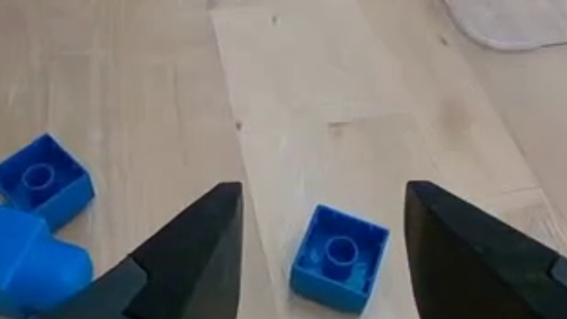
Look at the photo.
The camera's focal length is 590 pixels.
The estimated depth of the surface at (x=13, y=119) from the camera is 11.6 inches.
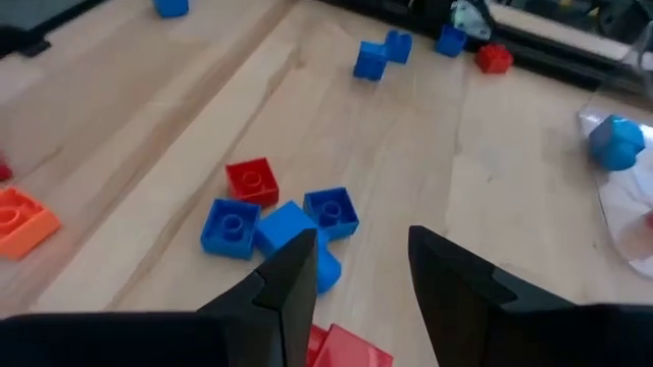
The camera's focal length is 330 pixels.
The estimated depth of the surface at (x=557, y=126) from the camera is 15.1 inches.
